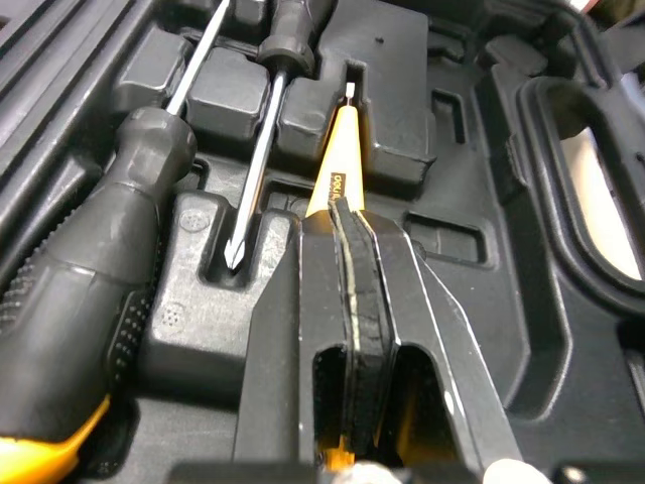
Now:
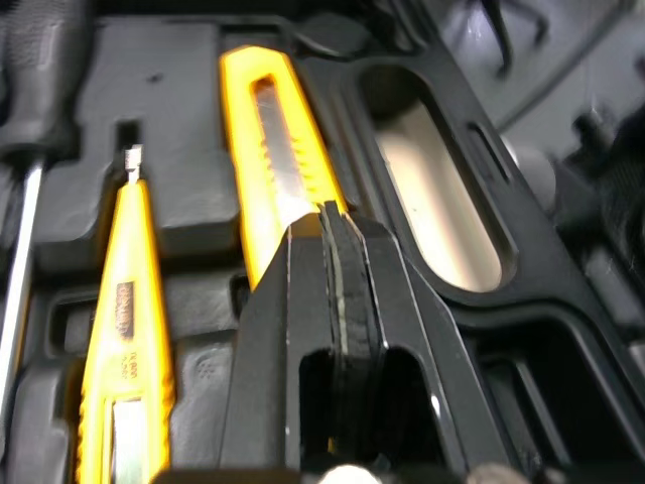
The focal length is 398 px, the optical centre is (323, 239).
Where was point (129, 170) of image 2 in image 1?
[347, 97]
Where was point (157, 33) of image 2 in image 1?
[383, 7]
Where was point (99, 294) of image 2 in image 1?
[317, 179]
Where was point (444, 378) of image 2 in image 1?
on the gripper
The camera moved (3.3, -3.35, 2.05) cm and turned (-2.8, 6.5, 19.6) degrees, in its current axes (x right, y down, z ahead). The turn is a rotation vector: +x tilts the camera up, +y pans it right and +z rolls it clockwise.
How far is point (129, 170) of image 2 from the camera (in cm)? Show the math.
In image 1: (347, 97)
Lens distortion: small
Corrected for the turn = (347, 97) rotated by (2.8, -6.5, -19.6) degrees = (249, 82)
Shift in x = 249 - 129 = 120 px
Pixels from centre = 249 - 323 = -74 px
Depth = (focal length · move right - pixels from centre · move ahead) / shift = (398 · 3.3 - (-74) · 2.05) / 120 = (1313.4 - (-151.7)) / 120 = 1465.1 / 120 = 12.2 cm
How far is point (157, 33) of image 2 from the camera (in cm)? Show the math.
In image 1: (383, 7)
Lens distortion: small
Corrected for the turn = (383, 7) rotated by (2.8, -6.5, -19.6) degrees = (253, -19)
Shift in x = 253 - 157 = 96 px
Pixels from centre = 253 - 323 = -70 px
Depth = (focal length · move right - pixels from centre · move ahead) / shift = (398 · 3.3 - (-70) · 2.05) / 96 = (1313.4 - (-143.5)) / 96 = 1456.9 / 96 = 15.2 cm
